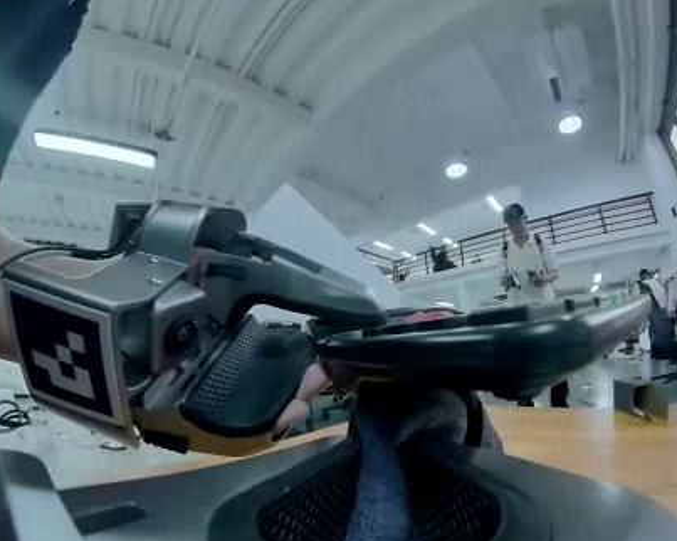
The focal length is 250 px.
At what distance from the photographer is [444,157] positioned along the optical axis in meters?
6.038

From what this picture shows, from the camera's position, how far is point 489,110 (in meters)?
4.435

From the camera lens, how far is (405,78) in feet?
13.401

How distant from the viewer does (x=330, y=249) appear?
4.611m

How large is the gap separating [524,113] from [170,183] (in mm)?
6479

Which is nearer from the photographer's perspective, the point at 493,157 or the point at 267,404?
the point at 267,404

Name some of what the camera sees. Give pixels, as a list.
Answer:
- blue-grey cloth (373,506)
- calculator (504,335)

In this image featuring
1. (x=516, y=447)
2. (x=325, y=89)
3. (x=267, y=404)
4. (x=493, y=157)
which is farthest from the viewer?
(x=493, y=157)

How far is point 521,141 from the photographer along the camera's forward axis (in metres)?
5.103

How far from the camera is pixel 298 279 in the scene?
138 mm

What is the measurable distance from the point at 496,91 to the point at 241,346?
20.123ft

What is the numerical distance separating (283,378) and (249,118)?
2.544 m

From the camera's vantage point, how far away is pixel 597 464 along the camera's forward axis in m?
0.197

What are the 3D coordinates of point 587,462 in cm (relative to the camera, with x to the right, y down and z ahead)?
(40.1, 30.8, 21.3)

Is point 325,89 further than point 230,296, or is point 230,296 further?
point 325,89

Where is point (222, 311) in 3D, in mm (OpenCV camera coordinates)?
(-57, 19, 121)

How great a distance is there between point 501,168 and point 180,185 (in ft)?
22.192

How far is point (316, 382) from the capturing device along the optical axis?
122 mm
